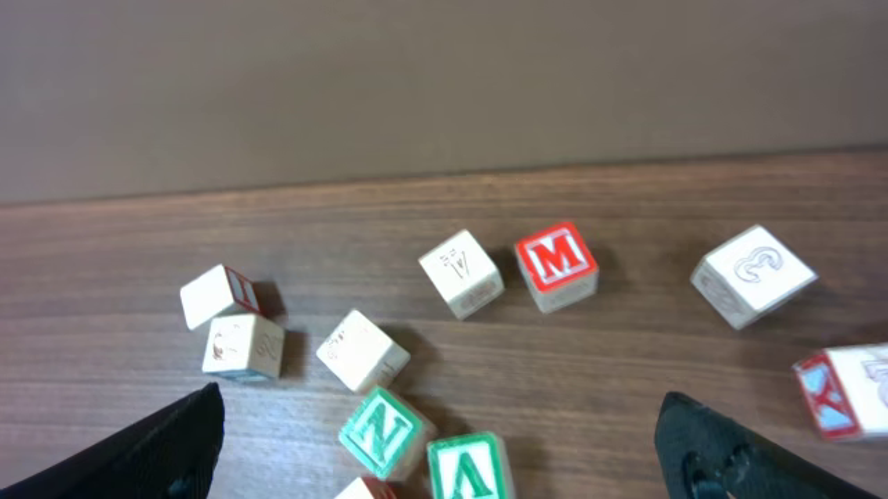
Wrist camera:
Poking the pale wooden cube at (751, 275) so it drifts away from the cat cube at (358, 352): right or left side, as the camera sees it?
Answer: left
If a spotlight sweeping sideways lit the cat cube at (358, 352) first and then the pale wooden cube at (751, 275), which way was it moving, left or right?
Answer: right
